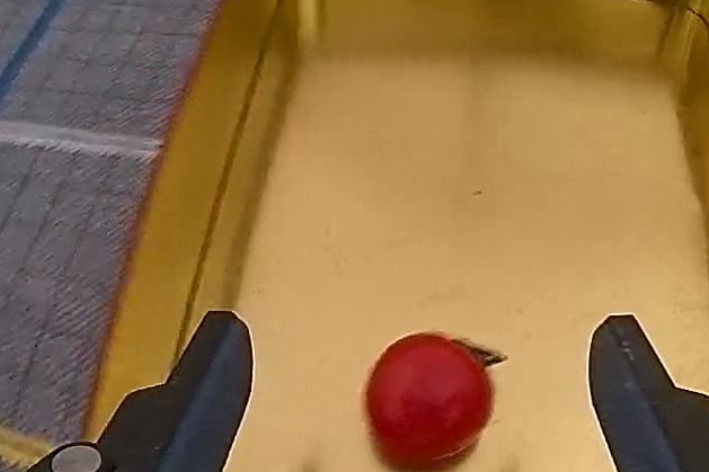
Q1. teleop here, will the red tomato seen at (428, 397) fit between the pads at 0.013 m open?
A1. no

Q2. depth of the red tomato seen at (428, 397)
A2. around 0.152 m

